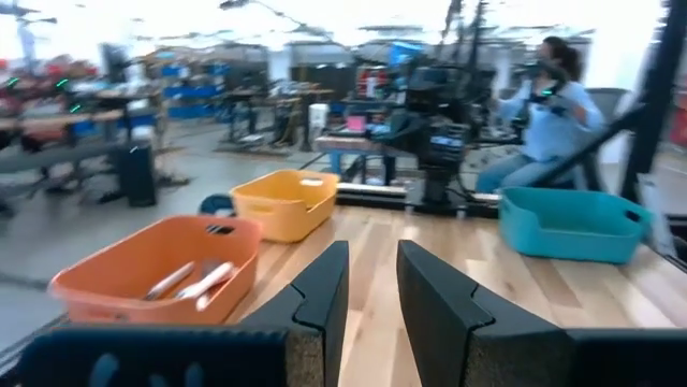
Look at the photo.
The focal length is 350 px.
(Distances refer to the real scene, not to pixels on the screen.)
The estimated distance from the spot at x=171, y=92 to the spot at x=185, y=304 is 20.1 ft.
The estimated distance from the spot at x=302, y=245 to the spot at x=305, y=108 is 17.1 ft.
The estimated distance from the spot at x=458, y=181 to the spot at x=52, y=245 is 9.5 ft.
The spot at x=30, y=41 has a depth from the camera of 12.3 ft.
